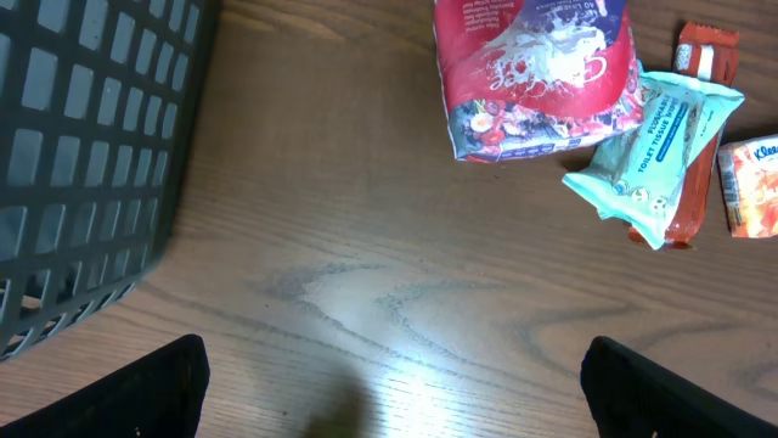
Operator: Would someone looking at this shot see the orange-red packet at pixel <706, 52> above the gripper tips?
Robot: Yep.
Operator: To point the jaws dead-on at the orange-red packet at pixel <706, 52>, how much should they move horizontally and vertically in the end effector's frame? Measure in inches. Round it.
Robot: Aligning the claw with the orange-red packet at pixel <706, 52> in gripper coordinates takes 9 in right and 2 in up.
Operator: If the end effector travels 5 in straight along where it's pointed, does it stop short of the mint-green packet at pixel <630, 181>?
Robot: Yep.
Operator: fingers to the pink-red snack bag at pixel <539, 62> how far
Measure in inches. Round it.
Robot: I estimate 9 in.
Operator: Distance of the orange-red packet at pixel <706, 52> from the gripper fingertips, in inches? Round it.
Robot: The orange-red packet at pixel <706, 52> is 14 in away.
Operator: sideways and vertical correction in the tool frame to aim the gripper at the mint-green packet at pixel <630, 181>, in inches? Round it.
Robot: To line the gripper up with the mint-green packet at pixel <630, 181> in its own frame, it should move 7 in right and 1 in down.
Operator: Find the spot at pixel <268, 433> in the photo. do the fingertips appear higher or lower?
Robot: In the photo, the fingertips appear higher than the spot at pixel <268, 433>.
